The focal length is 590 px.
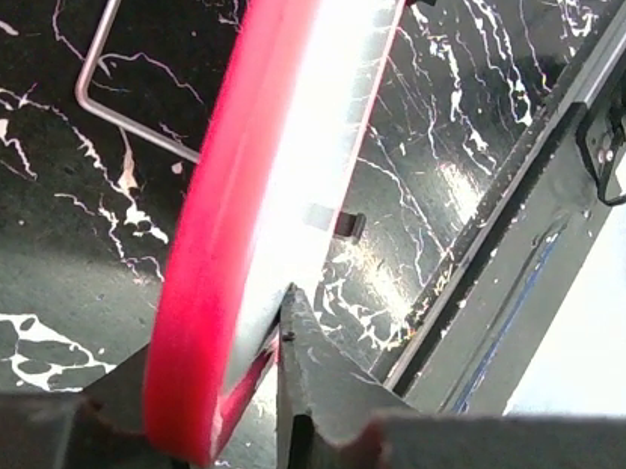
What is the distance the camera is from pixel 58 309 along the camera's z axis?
0.805 ft

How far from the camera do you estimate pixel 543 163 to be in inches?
19.84

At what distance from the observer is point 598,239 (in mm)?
582

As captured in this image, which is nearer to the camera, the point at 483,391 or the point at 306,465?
the point at 306,465

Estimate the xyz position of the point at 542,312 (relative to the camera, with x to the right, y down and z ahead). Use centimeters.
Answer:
(19.6, 6.7, 53.0)

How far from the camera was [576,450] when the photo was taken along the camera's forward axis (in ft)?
0.11

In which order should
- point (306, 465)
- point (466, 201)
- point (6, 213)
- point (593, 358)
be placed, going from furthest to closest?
point (593, 358) > point (466, 201) > point (6, 213) > point (306, 465)

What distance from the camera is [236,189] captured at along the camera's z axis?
0.06 m

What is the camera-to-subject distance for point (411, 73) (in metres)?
0.38

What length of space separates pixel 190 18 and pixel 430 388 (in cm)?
30.7

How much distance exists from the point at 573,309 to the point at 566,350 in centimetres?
3.9

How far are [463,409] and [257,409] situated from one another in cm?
20.3

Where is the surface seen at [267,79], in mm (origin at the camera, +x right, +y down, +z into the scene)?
(-5, -17, 64)

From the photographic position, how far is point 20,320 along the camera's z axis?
0.771ft

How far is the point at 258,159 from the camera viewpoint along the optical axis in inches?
2.46

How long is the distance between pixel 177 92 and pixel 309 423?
225 millimetres

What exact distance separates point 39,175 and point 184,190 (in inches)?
2.73

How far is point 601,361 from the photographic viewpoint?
0.63 meters

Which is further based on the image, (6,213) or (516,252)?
(516,252)

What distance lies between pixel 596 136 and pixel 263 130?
53.9cm

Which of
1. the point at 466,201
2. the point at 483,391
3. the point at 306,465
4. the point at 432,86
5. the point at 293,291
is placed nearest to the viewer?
the point at 306,465

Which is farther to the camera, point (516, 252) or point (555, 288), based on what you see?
point (555, 288)

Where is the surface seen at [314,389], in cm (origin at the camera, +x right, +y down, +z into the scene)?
(0.0, 2.2, 8.3)
